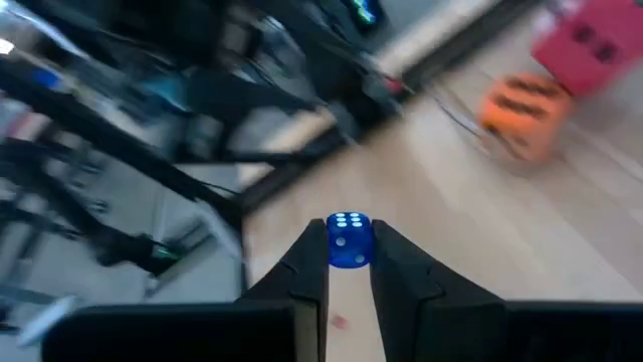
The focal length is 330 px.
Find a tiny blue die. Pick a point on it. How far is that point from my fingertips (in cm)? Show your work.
Where the fingertips would meet: pixel (351, 235), depth ≈ 10.9 cm
Tiny blue die: pixel (349, 241), depth ≈ 9.9 cm
Ahead = object depth - fingertip depth = 9.9 - 10.9 = -1.0 cm
Right of the fingertips ≈ -0.2 cm
Down from the fingertips ≈ 0.0 cm
Straight-line distance = √(ahead² + right² + down²) = √((-1.0)² + (-0.2)² + 0.0²) = 1.0 cm
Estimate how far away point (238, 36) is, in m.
0.205
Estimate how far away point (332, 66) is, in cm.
53.5
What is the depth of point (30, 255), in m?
3.331
